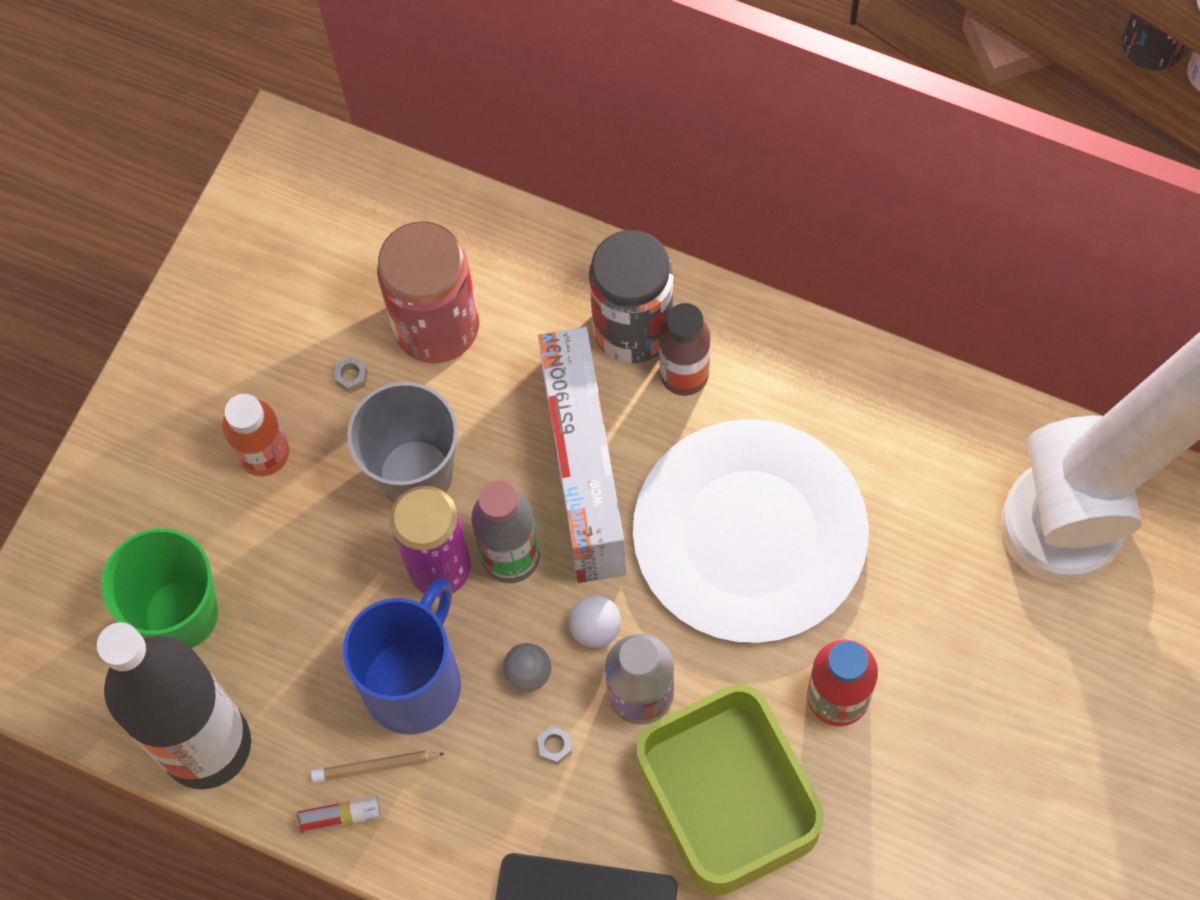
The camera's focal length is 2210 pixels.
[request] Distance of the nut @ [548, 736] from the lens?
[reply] ~1.79 metres
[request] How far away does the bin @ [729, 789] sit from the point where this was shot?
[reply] ~1.78 metres
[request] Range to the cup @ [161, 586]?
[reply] ~1.85 metres
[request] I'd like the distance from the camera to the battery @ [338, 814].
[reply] ~1.77 metres
